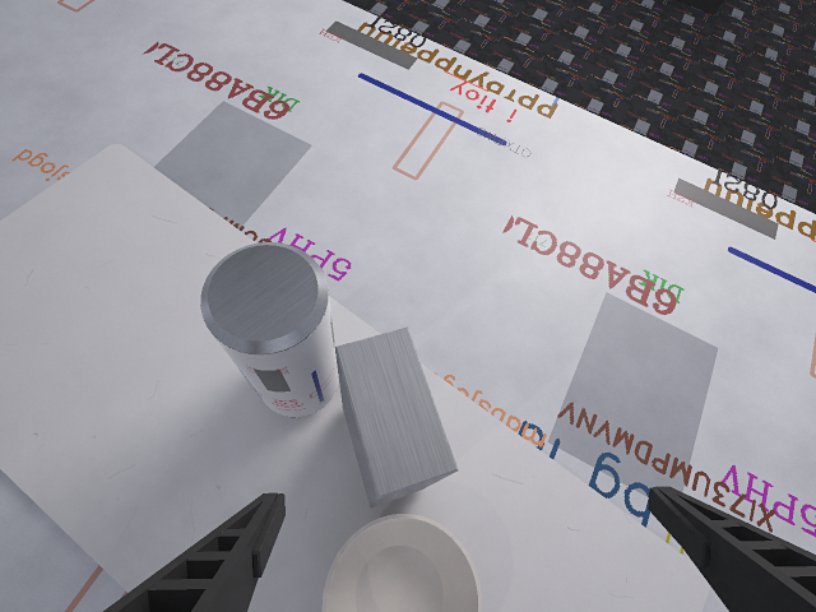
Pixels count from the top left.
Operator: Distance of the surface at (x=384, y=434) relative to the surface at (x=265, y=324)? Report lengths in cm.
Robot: 6.6 cm.
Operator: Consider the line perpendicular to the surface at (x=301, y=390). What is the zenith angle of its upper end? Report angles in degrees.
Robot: 90 deg.
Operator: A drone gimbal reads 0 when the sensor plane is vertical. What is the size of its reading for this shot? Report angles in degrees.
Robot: 65 deg.
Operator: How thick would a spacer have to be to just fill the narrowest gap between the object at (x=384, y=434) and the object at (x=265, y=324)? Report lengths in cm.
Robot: 0.9 cm.
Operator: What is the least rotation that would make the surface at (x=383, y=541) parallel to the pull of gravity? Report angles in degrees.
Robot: 44 deg.
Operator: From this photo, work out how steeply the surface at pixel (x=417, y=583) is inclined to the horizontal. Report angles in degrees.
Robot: 0 deg.
